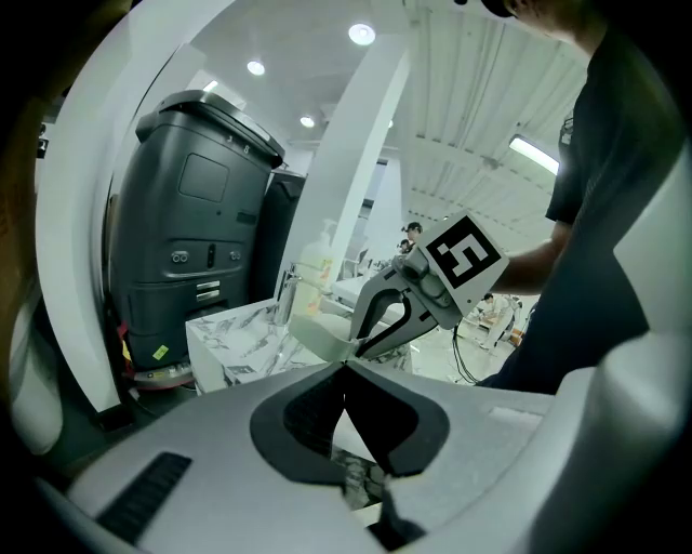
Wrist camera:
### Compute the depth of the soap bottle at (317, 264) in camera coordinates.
44.6 cm

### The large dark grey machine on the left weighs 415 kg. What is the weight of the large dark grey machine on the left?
415 kg

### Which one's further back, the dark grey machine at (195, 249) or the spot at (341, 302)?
the spot at (341, 302)

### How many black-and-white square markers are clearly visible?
One

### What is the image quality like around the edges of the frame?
The edges are dark and strongly curved by the wide-angle lens.

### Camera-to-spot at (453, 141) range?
160.5 cm

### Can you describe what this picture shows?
A fisheye view over a gripper shows a second gripper with a black-and-white marker near a marble-patterned surface, with a person in dark clothes on the right and a large dark grey machine on the left.

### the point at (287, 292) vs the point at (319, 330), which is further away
the point at (287, 292)

